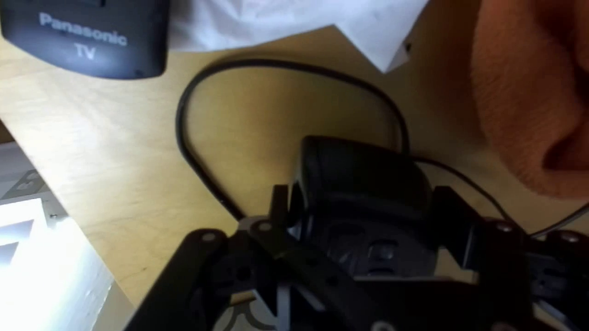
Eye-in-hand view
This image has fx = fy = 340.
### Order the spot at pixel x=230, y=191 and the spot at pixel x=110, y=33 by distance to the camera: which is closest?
The spot at pixel x=110, y=33.

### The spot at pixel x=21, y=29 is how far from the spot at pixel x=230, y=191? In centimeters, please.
About 10.5 centimetres.

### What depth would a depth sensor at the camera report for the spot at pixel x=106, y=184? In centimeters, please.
About 16.7 centimetres.

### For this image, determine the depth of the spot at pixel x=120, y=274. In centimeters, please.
About 19.8 centimetres.

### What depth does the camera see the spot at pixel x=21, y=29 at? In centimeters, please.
About 10.6 centimetres.

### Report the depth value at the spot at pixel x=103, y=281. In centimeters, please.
About 41.1 centimetres.

